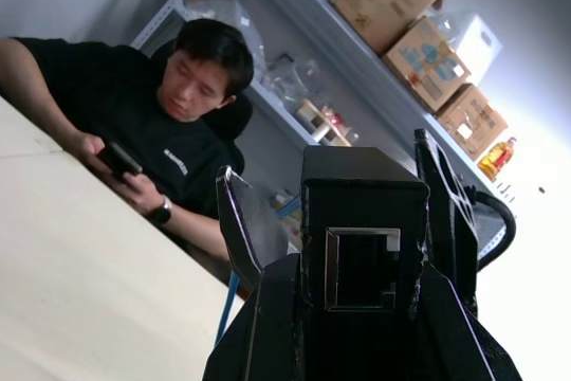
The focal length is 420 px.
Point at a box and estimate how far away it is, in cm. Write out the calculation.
Location: (422, 59)
Edges: (402, 37), (455, 90)
Size in the image = sqrt((455 - 402)^2 + (90 - 37)^2) = 75 px
Physical size: about 24.9 cm
Distance from the camera = focal length * physical size / size in the image = 420 * 24.9 / 75 = 139.4 cm
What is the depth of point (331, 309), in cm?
7.5
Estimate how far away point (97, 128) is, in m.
0.926
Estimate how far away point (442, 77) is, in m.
1.375
